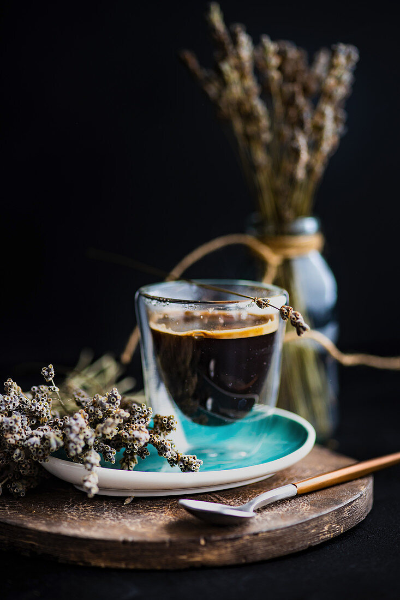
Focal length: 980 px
Query: depth from camera for the spoon bowl
[m]
Result: I'd estimate 0.452 m.
Query: Would you mind estimating how wide the double-walled glass cup at (x=213, y=362) is? [m]
Result: Around 0.072 m, I'd say.
Query: How far is the coffee foam ring from me, looking through this camera? [m]
Result: 0.501 m, roughly.
Query: The coffee foam ring — how long is it? [m]
Result: Looks like 0.065 m.
